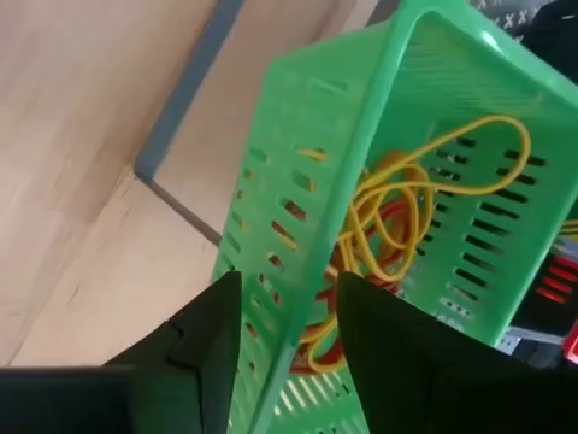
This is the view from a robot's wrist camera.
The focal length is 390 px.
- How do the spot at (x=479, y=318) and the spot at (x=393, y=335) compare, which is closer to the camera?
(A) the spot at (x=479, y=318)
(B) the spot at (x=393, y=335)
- (B) the spot at (x=393, y=335)
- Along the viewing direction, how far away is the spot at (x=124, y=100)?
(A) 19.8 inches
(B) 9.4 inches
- (B) 9.4 inches
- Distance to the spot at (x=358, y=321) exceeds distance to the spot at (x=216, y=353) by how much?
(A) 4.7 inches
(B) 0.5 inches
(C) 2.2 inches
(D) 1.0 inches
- (D) 1.0 inches
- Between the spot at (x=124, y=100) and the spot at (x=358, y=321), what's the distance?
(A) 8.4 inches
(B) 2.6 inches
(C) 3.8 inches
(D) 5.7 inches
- (A) 8.4 inches
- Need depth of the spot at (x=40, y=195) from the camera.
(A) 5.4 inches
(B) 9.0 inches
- (B) 9.0 inches
